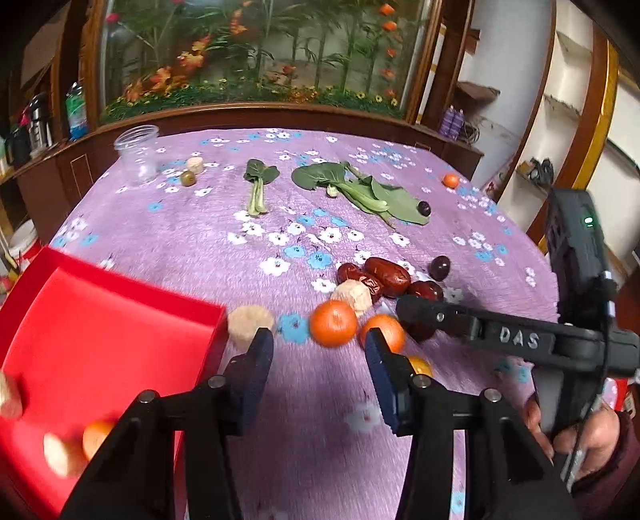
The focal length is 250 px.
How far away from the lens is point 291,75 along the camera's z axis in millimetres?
955

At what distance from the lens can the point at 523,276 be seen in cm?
29.5

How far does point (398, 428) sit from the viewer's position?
65 mm

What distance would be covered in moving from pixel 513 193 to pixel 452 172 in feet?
3.024

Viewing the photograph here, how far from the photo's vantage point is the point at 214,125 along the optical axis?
37.59 inches

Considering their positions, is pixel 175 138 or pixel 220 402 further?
pixel 175 138

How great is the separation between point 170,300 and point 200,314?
0.025 m

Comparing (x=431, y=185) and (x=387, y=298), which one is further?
(x=431, y=185)

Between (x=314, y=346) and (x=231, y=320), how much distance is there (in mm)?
64

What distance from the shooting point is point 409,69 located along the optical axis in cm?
102.8

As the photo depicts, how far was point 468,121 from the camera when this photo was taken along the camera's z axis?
124.3 cm

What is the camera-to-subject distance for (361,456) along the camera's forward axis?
122mm

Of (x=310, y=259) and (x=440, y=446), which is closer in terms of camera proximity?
(x=440, y=446)

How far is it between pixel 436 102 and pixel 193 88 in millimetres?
1441

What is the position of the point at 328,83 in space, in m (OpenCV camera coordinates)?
(0.047, -0.993, 1.036)

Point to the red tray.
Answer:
(100, 332)

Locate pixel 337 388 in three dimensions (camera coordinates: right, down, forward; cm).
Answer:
(1.3, 8.2, 15.6)

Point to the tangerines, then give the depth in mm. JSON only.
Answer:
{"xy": [333, 323], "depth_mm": 165}

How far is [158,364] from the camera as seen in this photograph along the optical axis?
0.137 meters
